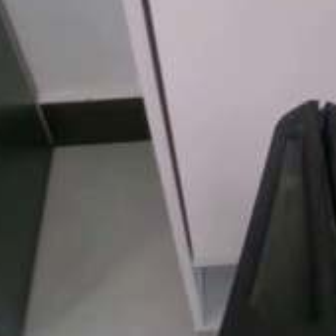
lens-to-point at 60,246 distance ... 667 mm.
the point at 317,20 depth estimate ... 318 mm.
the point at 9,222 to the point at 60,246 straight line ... 81 mm.
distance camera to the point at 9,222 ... 600 mm.
